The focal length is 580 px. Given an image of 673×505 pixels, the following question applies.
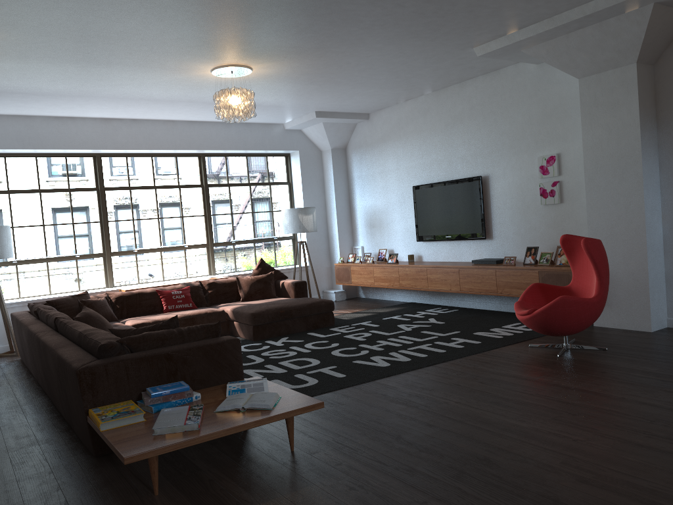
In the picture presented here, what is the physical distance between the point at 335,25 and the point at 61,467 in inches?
157

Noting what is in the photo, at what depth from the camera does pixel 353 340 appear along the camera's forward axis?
20.6 ft

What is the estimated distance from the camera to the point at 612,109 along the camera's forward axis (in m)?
5.67

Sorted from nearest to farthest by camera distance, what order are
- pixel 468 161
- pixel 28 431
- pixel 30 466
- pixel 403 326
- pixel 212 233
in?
pixel 30 466
pixel 28 431
pixel 403 326
pixel 468 161
pixel 212 233

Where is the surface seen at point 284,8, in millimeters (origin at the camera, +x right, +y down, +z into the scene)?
(-406, -1919, 4582)

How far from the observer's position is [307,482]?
9.47 feet

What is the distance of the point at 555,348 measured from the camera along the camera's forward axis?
17.1 ft

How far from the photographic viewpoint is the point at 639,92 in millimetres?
5463

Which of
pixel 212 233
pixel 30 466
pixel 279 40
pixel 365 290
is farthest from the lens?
pixel 365 290

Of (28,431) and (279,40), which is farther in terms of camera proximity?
(279,40)

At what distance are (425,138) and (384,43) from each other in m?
2.76

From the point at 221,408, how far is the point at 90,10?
10.2 feet

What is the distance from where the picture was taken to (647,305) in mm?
5564

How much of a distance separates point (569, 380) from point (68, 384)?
3423 millimetres

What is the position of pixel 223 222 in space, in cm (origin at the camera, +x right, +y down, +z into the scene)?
(-182, -48, 937)

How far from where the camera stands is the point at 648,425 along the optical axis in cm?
326

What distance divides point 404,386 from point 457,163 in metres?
4.22

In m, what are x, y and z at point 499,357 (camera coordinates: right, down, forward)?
(1.42, 0.91, 5.07)

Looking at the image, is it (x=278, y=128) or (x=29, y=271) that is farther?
(x=278, y=128)

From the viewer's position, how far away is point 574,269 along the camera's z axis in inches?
213

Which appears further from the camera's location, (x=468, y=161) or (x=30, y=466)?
(x=468, y=161)

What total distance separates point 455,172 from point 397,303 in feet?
7.28

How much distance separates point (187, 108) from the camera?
310 inches
